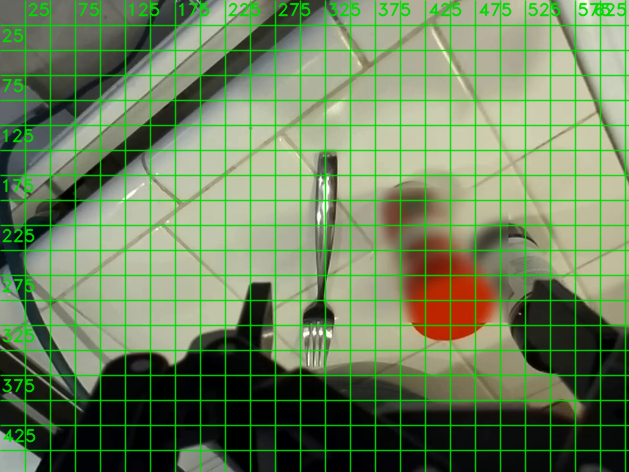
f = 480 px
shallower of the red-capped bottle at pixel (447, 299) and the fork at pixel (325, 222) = the red-capped bottle
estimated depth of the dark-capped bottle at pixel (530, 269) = 30 centimeters
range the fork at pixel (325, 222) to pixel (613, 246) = 22 centimeters
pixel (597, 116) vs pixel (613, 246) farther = pixel (613, 246)
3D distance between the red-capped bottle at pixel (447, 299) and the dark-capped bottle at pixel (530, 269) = 9 centimeters
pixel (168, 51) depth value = 34 centimeters
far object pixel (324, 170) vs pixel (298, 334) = pixel (298, 334)
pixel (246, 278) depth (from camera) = 37 centimeters
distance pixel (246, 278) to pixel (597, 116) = 26 centimeters
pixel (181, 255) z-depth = 36 centimeters
